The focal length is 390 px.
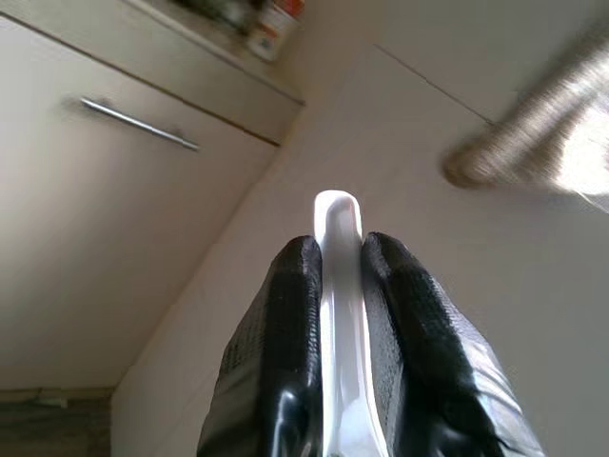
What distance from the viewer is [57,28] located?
450mm

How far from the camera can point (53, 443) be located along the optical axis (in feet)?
2.707

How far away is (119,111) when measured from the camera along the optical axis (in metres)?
0.532

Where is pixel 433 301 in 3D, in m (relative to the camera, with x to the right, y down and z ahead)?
(0.022, 0.014, 0.066)

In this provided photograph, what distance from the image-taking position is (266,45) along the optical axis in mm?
637

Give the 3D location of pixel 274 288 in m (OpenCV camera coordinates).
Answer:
(-0.006, 0.012, 0.069)

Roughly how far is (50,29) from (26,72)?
0.063 meters

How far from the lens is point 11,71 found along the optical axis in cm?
46.1

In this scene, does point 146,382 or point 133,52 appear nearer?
point 133,52

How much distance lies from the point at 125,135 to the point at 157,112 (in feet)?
0.191

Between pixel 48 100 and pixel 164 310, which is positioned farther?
pixel 164 310

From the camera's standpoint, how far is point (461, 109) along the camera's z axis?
347mm

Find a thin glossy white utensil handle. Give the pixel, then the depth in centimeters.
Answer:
(338, 217), 11.6 centimeters

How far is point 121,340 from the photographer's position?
875 mm

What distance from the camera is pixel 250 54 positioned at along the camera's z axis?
0.652 m

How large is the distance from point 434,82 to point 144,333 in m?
0.772

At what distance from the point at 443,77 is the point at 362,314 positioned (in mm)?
332

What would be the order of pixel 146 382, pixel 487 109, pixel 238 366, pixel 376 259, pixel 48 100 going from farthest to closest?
pixel 146 382
pixel 48 100
pixel 487 109
pixel 376 259
pixel 238 366
